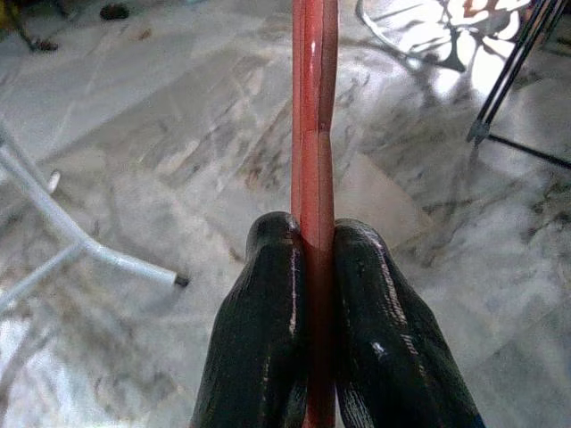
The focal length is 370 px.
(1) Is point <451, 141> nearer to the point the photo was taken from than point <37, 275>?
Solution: No.
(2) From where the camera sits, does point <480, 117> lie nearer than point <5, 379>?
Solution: No.
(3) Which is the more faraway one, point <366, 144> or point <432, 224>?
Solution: point <366, 144>
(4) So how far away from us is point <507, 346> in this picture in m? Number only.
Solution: 0.746
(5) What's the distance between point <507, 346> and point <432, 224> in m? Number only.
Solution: 0.319
